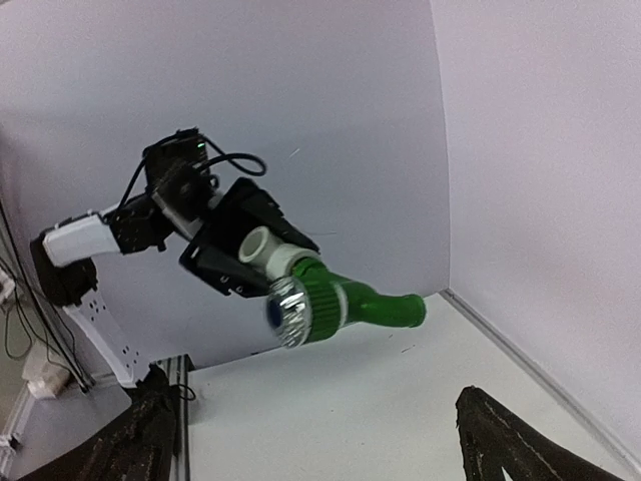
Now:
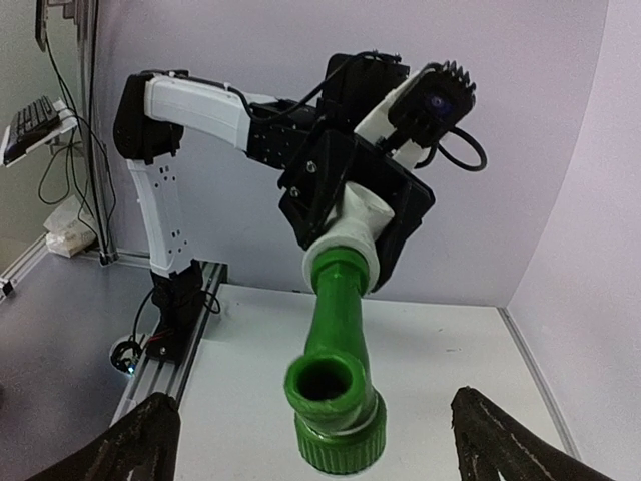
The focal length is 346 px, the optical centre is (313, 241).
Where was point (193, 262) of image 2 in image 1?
[151, 366]
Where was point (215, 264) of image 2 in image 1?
[178, 357]
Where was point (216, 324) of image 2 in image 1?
[196, 408]
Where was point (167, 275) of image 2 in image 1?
[135, 385]
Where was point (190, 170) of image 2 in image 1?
[123, 288]
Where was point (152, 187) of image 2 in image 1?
[90, 321]
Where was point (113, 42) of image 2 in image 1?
[17, 202]
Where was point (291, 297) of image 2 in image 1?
[254, 359]
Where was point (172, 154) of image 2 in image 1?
[94, 289]
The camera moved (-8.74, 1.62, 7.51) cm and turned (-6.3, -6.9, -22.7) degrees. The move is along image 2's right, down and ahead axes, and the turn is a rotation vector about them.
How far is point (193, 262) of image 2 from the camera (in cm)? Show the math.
In image 1: (151, 366)
Lens distortion: too large to triangulate
Estimated depth ≈ 56.7 cm
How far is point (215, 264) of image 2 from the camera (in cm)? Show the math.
In image 1: (178, 357)
Lens distortion: too large to triangulate
Estimated depth ≈ 79.1 cm
